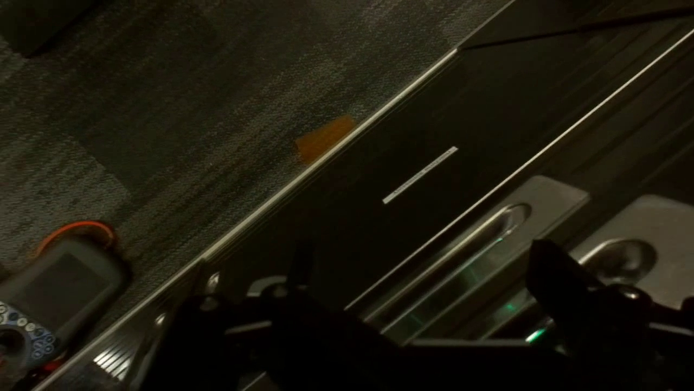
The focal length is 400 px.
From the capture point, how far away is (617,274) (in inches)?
6.31

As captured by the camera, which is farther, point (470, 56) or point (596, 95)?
point (470, 56)

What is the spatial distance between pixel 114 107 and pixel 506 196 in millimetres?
782

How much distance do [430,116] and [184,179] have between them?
56.7 cm

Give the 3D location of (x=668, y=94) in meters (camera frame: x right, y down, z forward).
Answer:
(0.199, -0.064, 0.248)

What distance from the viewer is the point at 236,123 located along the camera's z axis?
830 millimetres

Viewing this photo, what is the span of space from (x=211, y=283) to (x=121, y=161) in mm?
409

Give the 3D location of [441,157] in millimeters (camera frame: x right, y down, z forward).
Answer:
(93, -40, 397)

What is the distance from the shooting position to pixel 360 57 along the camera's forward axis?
2.722ft

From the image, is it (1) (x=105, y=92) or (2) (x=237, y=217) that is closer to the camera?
(1) (x=105, y=92)

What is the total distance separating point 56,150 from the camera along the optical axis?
0.786m

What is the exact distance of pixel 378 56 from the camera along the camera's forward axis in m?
0.834

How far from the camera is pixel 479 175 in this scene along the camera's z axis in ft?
1.063

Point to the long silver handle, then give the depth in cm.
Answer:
(461, 252), 26.1 cm

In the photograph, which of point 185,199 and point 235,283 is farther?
point 185,199

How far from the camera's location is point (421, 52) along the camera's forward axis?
2.775 ft

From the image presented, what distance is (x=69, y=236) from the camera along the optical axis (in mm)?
824

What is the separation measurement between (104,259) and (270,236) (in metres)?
0.500
